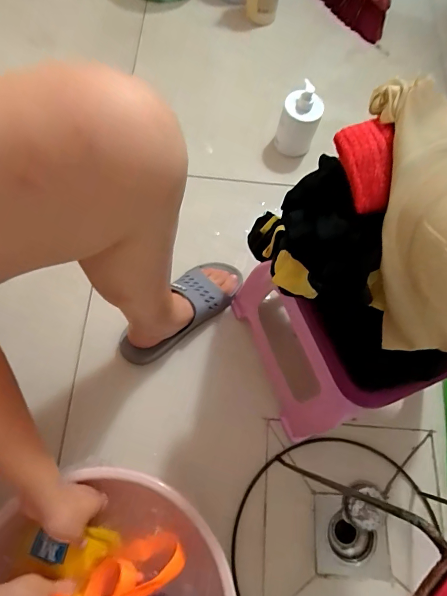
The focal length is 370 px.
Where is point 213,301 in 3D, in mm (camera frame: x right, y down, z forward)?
(-19, 7, 679)

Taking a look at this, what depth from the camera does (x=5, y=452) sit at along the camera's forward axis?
369 mm

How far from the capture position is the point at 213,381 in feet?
2.320

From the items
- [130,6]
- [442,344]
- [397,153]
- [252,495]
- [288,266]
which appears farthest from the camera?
[130,6]

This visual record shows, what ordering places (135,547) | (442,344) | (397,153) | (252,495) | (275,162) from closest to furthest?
(397,153) → (442,344) → (135,547) → (252,495) → (275,162)

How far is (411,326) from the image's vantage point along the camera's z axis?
352mm

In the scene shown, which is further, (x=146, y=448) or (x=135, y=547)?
(x=146, y=448)

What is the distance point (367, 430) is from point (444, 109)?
22.32 inches

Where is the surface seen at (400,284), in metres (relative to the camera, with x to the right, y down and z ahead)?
(0.154, -0.012, 0.325)

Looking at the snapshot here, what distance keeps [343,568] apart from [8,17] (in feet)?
5.666

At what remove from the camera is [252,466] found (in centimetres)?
65.5

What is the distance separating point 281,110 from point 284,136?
66 millimetres

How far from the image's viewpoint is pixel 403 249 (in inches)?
11.92

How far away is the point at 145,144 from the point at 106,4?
3.565 feet

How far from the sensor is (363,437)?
68.6cm

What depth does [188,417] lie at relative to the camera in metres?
0.686

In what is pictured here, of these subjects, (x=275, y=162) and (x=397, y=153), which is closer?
(x=397, y=153)

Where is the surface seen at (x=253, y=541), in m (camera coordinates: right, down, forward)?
(0.051, 0.409, 0.625)

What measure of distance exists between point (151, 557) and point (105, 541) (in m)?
0.066

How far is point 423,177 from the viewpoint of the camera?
28.7cm

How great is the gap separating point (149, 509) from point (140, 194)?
0.419 meters

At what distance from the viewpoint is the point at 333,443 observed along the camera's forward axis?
2.202 feet

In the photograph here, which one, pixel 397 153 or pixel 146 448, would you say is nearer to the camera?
pixel 397 153
